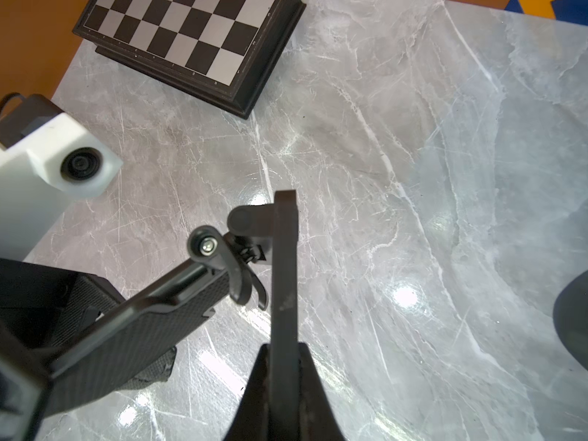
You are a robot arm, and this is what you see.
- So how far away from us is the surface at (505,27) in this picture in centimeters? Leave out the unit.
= 25
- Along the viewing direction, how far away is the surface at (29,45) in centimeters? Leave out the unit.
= 40
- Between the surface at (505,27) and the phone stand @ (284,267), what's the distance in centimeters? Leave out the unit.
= 34
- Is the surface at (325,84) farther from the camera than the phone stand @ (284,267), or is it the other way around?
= surface at (325,84)
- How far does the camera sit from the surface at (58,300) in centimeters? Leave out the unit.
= 14
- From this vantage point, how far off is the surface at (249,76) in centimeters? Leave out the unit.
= 28
